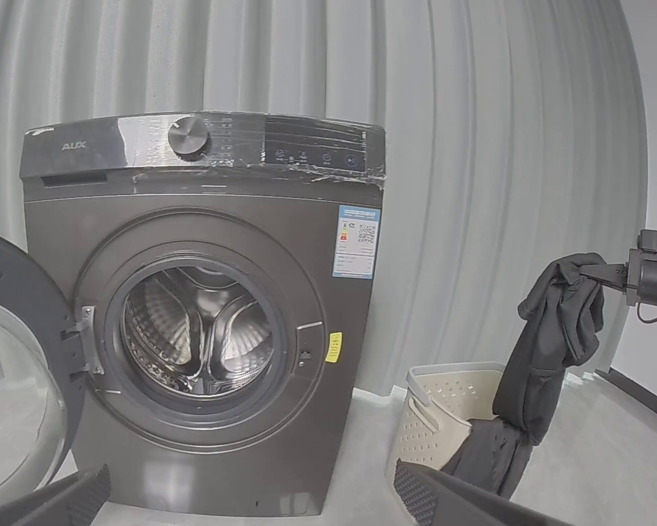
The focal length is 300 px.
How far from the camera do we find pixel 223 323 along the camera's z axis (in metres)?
0.74

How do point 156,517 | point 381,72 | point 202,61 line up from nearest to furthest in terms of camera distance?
point 156,517 → point 202,61 → point 381,72

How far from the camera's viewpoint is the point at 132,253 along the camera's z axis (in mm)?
411

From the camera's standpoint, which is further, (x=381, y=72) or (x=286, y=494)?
(x=381, y=72)

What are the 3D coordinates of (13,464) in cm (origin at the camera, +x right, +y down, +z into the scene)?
(-44.9, 28.8, 22.1)

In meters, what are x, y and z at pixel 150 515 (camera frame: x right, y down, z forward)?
(-0.391, 0.595, 0.473)

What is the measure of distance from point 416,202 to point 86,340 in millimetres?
1065

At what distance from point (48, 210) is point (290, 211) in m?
0.39

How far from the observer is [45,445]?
249 mm

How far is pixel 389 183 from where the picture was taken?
3.682 ft

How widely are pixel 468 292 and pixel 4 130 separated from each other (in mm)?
1867

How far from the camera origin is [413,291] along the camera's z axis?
45.23 inches

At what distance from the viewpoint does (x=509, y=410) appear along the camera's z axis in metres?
0.57

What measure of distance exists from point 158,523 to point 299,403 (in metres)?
0.47

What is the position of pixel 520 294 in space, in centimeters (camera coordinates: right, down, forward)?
(86.4, 11.1, 129.7)

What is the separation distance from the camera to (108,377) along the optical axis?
423 millimetres

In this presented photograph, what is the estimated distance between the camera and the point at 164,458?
464 mm

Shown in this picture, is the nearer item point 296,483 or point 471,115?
point 296,483

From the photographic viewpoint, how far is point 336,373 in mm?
518

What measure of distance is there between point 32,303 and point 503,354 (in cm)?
166.1

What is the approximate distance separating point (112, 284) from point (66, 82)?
858 mm

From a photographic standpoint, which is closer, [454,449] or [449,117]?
[454,449]

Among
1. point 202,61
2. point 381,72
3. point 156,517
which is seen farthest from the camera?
point 381,72
